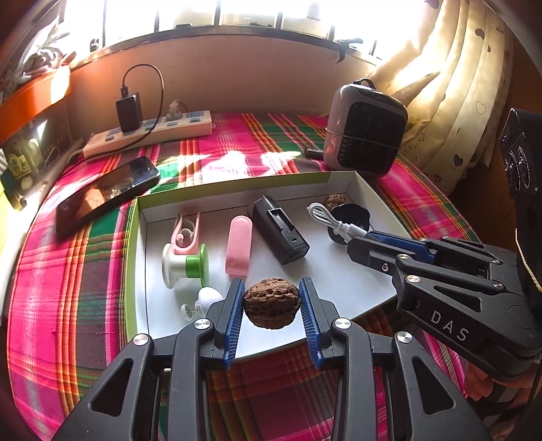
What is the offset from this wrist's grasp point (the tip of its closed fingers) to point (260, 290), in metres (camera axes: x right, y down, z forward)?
(-0.005, -0.004, -0.026)

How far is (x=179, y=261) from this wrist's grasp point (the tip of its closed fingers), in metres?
0.07

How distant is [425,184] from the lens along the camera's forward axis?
33.7 centimetres

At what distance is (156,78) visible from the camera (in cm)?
32.2

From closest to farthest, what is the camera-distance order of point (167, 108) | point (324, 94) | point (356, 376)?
point (356, 376)
point (167, 108)
point (324, 94)

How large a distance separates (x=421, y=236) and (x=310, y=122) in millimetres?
348

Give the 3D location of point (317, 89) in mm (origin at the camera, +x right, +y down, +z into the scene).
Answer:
(120, -361, 437)

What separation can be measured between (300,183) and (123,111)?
0.32 m

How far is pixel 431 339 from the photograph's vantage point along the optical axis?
13.8cm

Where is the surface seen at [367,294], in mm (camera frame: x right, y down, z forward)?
(85, 57, 166)

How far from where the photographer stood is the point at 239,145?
30.8cm

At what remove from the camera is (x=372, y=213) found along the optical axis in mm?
216

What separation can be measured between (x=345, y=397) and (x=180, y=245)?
156 mm

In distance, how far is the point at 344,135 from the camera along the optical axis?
0.24m

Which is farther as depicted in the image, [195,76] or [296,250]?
[195,76]

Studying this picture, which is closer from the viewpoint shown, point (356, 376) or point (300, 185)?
point (356, 376)

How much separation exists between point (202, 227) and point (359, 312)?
160 millimetres

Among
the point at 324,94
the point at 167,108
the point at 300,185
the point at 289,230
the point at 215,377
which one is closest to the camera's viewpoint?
the point at 215,377

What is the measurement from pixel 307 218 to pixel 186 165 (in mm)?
173

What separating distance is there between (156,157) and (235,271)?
23.6 centimetres

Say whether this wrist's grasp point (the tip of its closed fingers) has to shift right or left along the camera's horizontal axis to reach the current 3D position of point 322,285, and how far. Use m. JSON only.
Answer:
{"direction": "right", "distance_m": 0.043}

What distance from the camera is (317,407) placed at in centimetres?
10.4

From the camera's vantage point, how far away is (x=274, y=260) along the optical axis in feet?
0.58

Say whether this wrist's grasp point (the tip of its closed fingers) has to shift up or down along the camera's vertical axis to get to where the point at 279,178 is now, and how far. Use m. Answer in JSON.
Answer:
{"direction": "up", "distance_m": 0.086}

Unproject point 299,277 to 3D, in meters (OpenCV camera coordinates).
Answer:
(0.023, 0.039, 0.170)

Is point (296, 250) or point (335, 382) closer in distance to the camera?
point (335, 382)

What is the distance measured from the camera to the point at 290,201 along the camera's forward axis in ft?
0.75
